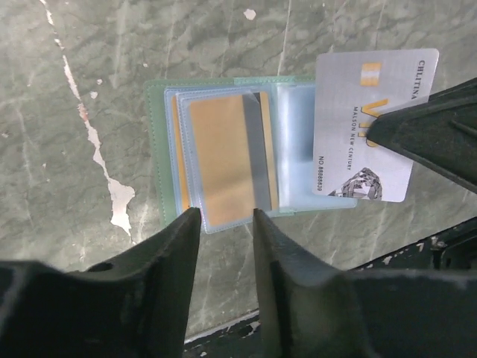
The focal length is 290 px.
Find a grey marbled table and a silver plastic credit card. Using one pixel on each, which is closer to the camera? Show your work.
Grey marbled table: at (74, 89), depth: about 17.1 cm
Silver plastic credit card: at (350, 89), depth: about 14.9 cm
Comparison: 14.9 < 17.1
Closer: silver plastic credit card
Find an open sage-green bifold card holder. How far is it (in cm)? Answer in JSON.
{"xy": [295, 150], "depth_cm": 21.5}
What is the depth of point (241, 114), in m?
0.202
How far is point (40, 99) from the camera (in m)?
0.167
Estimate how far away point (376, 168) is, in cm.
16.4
